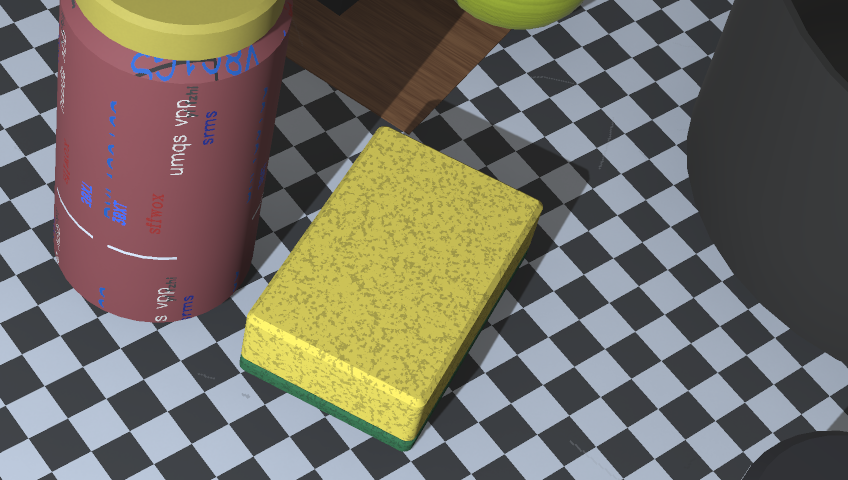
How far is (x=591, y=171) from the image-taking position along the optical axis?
745 millimetres

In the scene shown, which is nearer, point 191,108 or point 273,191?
point 191,108

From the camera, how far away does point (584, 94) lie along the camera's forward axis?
76.8cm

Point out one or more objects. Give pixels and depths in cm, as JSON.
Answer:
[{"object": "sponge", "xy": [390, 287], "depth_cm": 65.6}]

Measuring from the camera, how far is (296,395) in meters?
0.658

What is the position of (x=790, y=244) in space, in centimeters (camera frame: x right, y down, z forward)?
(13.1, 0.2, 68.9)

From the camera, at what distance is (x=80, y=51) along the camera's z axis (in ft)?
1.875

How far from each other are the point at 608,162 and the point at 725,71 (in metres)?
0.064

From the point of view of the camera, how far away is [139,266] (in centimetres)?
63.6

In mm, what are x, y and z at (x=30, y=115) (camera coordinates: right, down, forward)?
(-146, -46, 715)

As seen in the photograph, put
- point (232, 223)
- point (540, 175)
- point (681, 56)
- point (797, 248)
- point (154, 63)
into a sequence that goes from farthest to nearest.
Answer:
point (681, 56) > point (540, 175) > point (797, 248) > point (232, 223) > point (154, 63)

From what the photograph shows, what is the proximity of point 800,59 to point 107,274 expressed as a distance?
243 mm

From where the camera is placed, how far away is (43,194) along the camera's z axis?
694mm

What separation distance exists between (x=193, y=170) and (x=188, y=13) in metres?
0.062

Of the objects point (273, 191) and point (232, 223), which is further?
point (273, 191)

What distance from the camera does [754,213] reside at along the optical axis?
2.297 ft

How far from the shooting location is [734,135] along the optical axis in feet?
2.302

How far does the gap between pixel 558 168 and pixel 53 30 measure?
0.201 meters
